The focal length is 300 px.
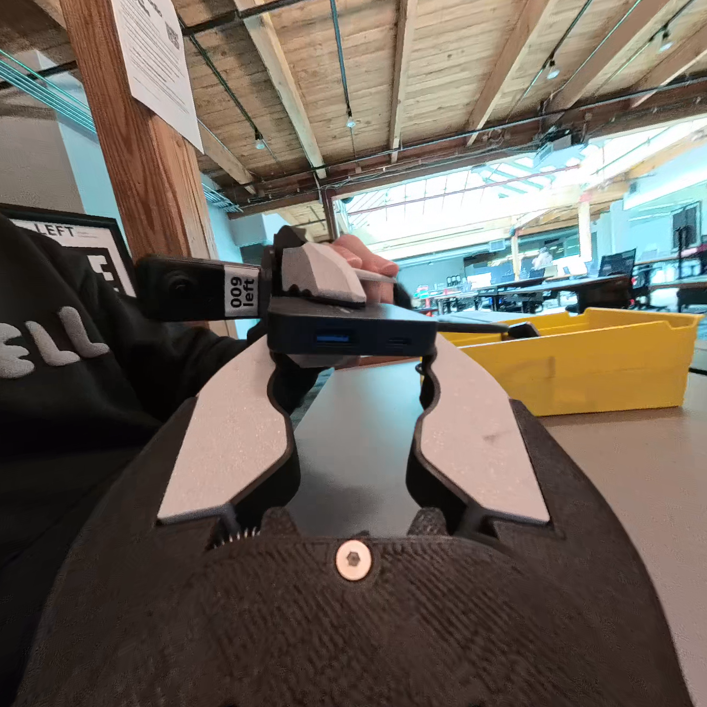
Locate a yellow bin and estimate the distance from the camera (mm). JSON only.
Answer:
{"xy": [555, 367], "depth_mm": 345}

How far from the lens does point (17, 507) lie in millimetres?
206

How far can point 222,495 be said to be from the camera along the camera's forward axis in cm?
6.4

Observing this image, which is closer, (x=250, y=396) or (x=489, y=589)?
(x=489, y=589)

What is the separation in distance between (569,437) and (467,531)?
0.322 meters

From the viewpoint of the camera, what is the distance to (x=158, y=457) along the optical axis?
2.81 inches

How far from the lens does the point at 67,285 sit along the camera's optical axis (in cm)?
30.1

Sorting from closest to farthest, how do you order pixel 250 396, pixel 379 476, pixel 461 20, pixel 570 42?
pixel 250 396, pixel 379 476, pixel 461 20, pixel 570 42

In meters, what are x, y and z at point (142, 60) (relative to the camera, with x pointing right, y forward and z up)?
(-0.534, 0.751, 0.740)

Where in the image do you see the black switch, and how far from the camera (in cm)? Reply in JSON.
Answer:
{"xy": [367, 338], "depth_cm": 9.8}

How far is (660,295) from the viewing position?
15.654 feet

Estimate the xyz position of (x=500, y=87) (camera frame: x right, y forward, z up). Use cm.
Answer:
(175.1, 353.9, 317.4)

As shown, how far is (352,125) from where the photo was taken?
3.868 m

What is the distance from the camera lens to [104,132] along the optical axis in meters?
0.772

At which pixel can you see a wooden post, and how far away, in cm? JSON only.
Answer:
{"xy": [145, 153], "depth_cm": 76.5}

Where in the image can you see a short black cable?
(470, 327)

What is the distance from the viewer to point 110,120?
76.3 centimetres

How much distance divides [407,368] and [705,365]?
49.3cm

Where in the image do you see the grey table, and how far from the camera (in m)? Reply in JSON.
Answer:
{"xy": [631, 478], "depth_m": 0.237}

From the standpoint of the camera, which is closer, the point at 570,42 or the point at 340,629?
the point at 340,629

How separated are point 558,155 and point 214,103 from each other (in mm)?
4785

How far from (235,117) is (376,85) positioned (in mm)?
1767
